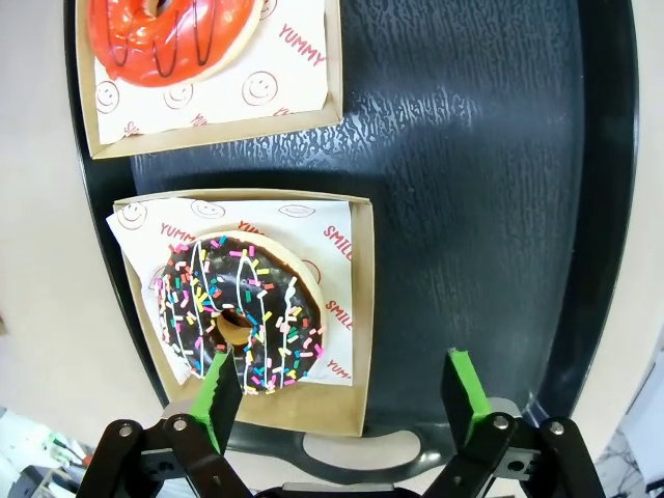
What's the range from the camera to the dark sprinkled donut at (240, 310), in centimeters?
17.5 cm
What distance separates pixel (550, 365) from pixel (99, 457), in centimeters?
24.4 cm
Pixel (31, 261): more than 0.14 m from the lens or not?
Yes
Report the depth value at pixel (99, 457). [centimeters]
7.8 cm
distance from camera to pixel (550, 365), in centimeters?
21.1 cm
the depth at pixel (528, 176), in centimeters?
16.8 cm
